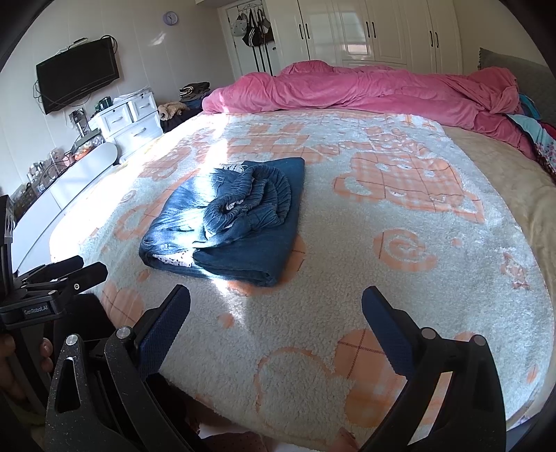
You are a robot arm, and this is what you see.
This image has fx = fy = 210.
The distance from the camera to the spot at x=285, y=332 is 16.5 centimeters.
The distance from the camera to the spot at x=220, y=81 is 261.9 centimeters.
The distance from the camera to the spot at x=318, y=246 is 22.9 centimeters.
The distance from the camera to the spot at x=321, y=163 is 37.1 centimeters.
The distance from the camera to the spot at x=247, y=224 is 23.3 centimeters.
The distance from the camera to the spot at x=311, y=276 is 20.2 centimeters.
